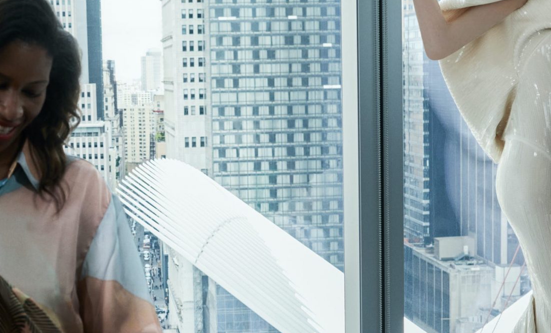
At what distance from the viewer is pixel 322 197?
2568 millimetres

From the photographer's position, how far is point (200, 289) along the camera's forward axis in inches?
99.1

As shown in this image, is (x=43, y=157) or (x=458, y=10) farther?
(x=458, y=10)

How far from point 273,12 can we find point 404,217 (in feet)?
2.21

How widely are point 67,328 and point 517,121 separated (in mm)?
1289

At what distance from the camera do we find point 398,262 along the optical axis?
2551 mm

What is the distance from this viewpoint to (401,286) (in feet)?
8.40

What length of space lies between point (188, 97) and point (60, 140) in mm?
848

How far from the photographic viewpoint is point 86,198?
1.67 metres

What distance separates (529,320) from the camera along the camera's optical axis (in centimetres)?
240

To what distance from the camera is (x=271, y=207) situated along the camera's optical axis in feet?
8.35

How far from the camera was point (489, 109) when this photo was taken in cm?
241

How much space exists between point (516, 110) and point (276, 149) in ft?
2.10

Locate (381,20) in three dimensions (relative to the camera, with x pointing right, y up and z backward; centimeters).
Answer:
(28, 39, -251)

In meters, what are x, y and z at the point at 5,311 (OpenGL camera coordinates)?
(-0.41, -0.22, -1.37)

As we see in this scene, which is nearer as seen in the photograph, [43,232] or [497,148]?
[43,232]

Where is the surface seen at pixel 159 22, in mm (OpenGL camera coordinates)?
(-311, 380, -2459)

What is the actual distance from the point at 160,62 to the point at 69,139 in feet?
1.05

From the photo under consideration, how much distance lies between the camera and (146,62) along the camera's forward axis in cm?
246

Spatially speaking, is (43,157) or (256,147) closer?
(43,157)

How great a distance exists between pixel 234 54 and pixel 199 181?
0.36m
